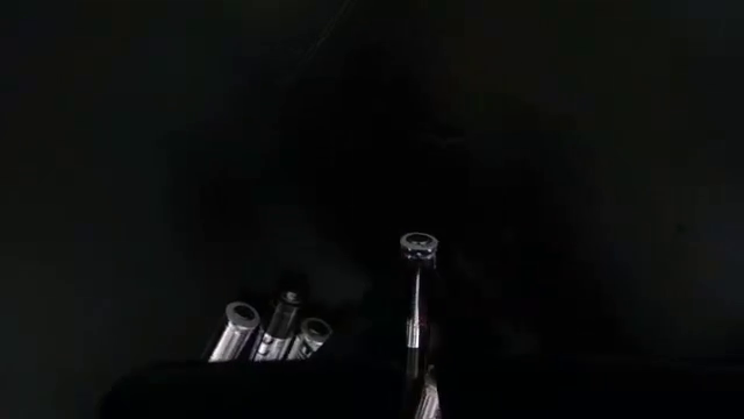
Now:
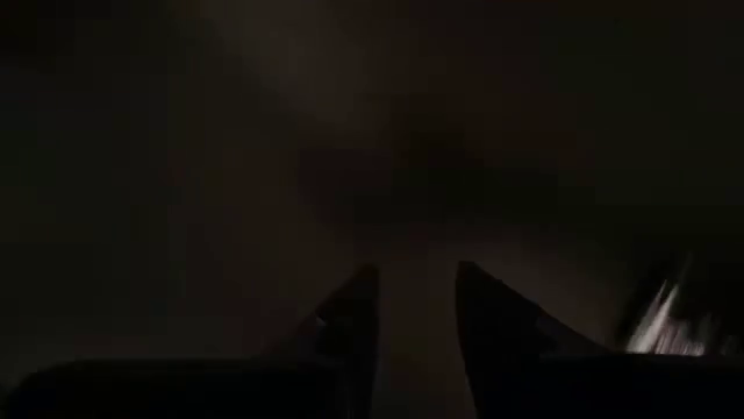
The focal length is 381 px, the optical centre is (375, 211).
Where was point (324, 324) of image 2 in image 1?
on the gripper
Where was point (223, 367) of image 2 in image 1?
on the gripper
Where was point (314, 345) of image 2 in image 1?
on the gripper
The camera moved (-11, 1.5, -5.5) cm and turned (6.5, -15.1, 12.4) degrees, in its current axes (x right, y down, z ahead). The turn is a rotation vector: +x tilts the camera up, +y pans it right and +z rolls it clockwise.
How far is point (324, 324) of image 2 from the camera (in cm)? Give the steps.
In image 1: it moves with the camera, so can't triangulate
Depth ~ 6.9 cm
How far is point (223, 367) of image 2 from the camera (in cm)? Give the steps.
In image 1: it moves with the camera, so can't triangulate
Depth ~ 3.5 cm
